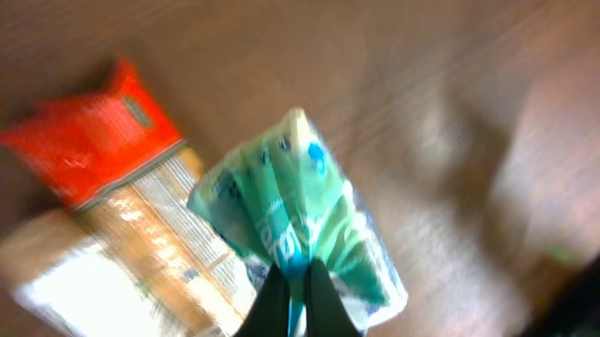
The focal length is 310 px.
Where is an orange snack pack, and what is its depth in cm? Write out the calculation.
Location: (89, 149)
Edges: (106, 243), (196, 155)
Apparent size = √((196 − 106)² + (243 − 155)²) = 126 px
True size ≈ 8.1 cm
Depth = focal length × true size ÷ apparent size = 310 × 8.1 ÷ 126 = 19.9 cm
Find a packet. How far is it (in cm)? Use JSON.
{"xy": [305, 211], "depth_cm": 9.1}
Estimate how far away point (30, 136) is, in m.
0.183
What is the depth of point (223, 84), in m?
0.239
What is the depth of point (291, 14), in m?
0.247
